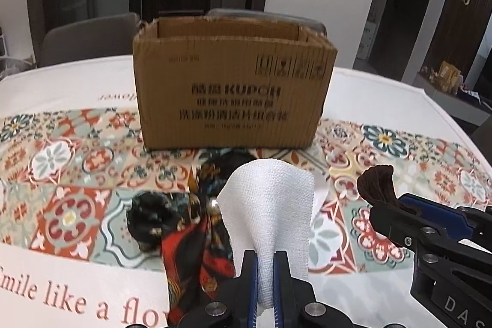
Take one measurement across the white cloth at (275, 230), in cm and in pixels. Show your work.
True size ≈ 4.5 cm
Opposite edges: (231, 243), (311, 220)
Size in pixels = √((311 − 231)² + (243 − 220)²) = 83 px
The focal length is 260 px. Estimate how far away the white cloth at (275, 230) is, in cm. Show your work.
Depth = focal length × true size ÷ size in pixels = 260 × 4.5 ÷ 83 = 14.1 cm
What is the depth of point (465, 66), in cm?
200.7
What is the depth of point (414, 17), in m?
2.112
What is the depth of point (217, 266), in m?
0.197
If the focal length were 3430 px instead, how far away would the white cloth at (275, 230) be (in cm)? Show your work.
Depth = focal length × true size ÷ size in pixels = 3430 × 4.5 ÷ 83 = 186.0 cm
